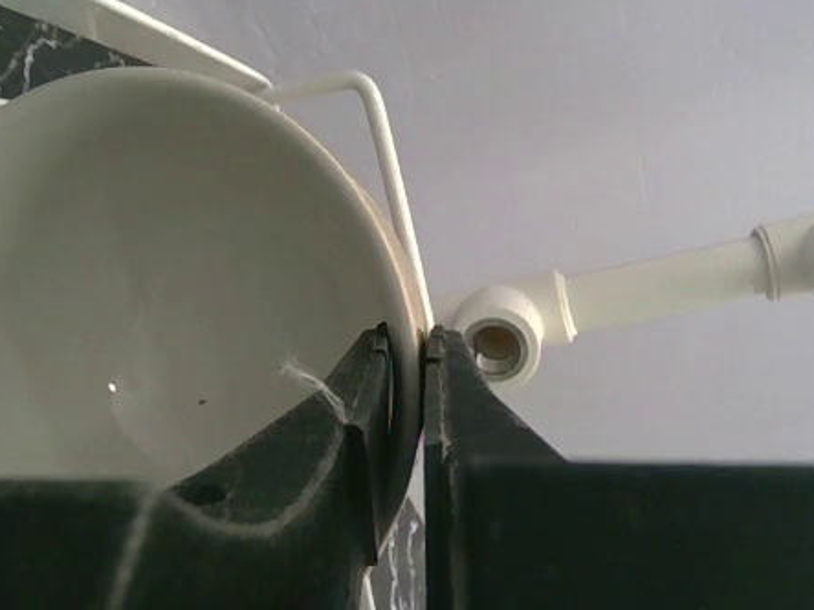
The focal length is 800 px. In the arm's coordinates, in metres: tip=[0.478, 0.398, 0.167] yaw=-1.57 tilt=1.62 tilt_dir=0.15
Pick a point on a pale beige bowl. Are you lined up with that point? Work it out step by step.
Pale beige bowl: pixel (109, 281)
Where the gripper would land, going straight down: (70, 414)
Offset right in the image ≈ -0.018 m, after correcting for the viewing angle (in raw pixels, the point is right of the landing spot)
Offset up in the image ≈ 0.017 m
Image right, in the arm's axes = (cos(yaw), sin(yaw)) = (cos(-1.57), sin(-1.57)) = (0.001, -1.000)
Image up, in the arm's axes = (-sin(yaw), cos(yaw)) = (1.000, 0.001)
Move = offset right × image right + offset up × image up = -0.018 × (0.001, -1.000) + 0.017 × (1.000, 0.001) = (0.017, 0.018) m
New position = tip + move = (0.478, 0.398) + (0.017, 0.018) = (0.495, 0.416) m
Length of the move = √(0.017² + 0.018²) = 0.025 m
Lined up (within 0.02 m)? 0.025 ≥ 0.02, so no
